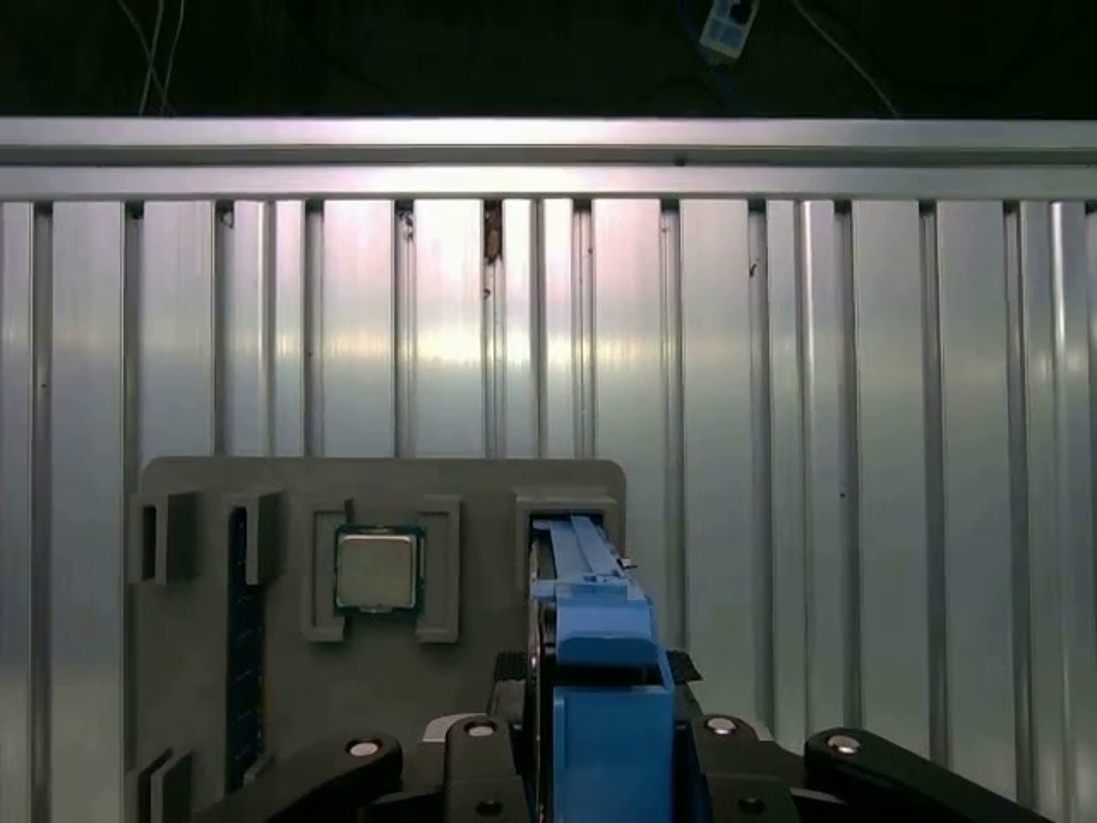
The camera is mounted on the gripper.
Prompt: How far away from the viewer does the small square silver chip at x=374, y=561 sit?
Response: about 28 cm

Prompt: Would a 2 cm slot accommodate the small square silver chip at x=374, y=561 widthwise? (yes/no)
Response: no

